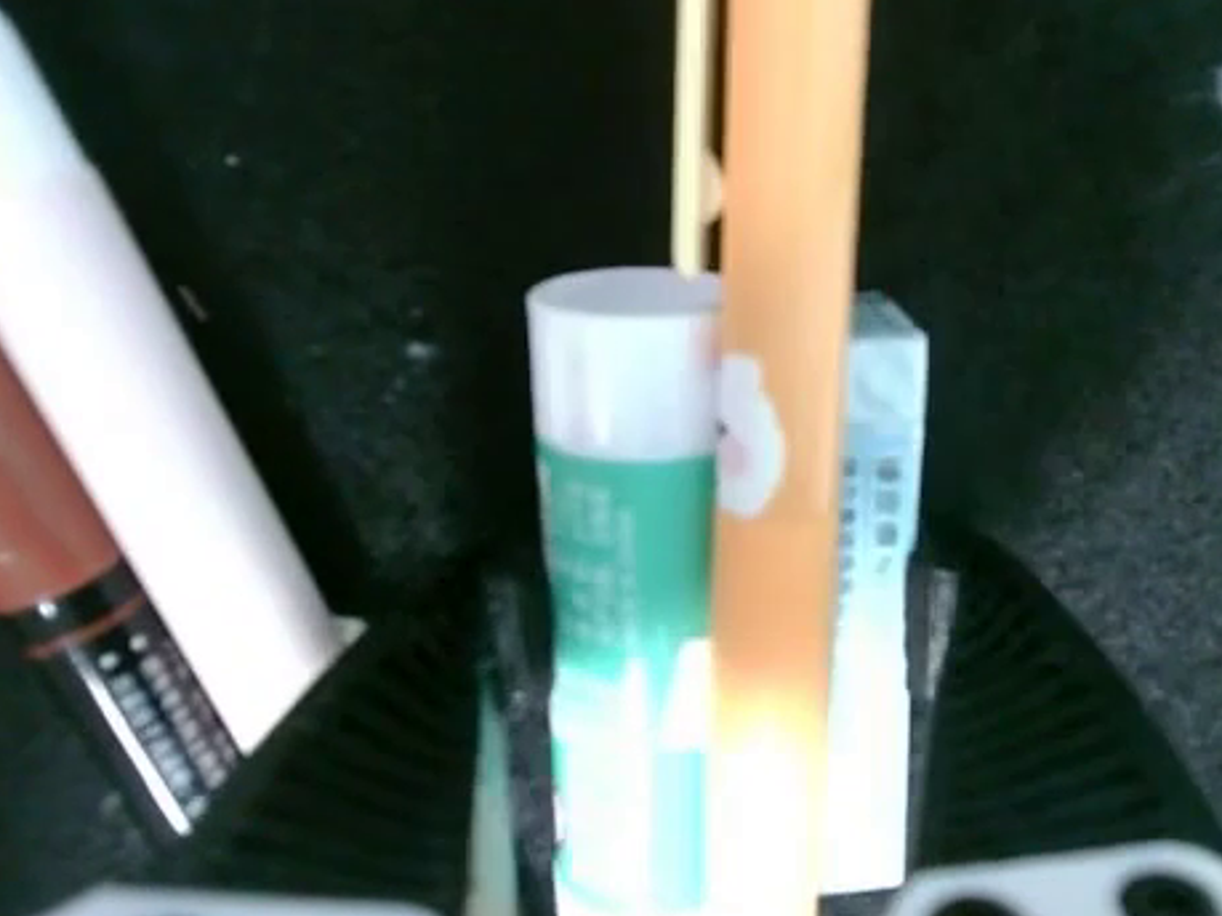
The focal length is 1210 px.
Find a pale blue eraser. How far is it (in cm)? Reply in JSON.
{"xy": [890, 531], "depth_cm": 12.1}
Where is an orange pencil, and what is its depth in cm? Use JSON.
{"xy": [797, 211], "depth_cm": 10.4}
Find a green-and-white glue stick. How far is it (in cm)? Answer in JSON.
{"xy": [616, 611], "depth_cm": 11.3}
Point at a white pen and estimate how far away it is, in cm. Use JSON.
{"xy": [91, 371], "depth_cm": 11.4}
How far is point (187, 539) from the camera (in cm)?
12.0
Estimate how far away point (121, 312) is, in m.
0.12
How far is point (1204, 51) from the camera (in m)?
0.13
